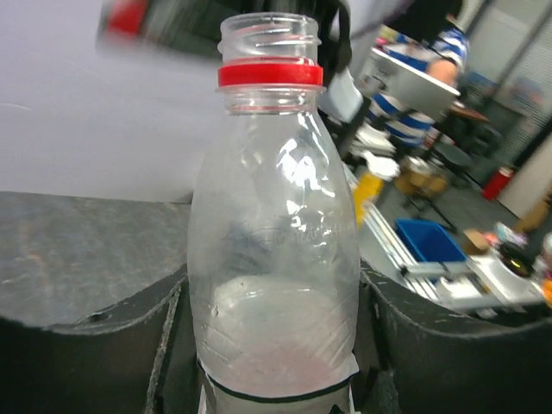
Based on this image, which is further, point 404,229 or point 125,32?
point 404,229

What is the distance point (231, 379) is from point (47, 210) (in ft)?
2.43

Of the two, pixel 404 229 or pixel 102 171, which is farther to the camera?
pixel 404 229

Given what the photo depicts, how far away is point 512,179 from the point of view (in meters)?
3.69

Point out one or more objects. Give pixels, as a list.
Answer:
- clear bottle (274, 259)

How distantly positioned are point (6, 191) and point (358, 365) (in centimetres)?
81.9

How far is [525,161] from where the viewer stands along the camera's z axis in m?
3.60

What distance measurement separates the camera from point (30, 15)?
1.819 feet

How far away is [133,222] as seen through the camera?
2.381 ft

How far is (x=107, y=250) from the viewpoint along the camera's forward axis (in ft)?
2.12

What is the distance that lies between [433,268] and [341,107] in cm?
58.4

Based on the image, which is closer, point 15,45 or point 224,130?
point 224,130

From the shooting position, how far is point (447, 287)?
2.882ft

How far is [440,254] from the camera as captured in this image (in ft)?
5.93

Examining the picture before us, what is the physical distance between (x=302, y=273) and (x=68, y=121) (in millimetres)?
753

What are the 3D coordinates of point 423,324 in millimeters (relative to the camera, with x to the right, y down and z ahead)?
(28, 23, 66)

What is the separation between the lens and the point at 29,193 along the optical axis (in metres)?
0.69

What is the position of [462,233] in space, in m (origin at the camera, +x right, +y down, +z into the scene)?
(1.564, 0.216, 2.890)
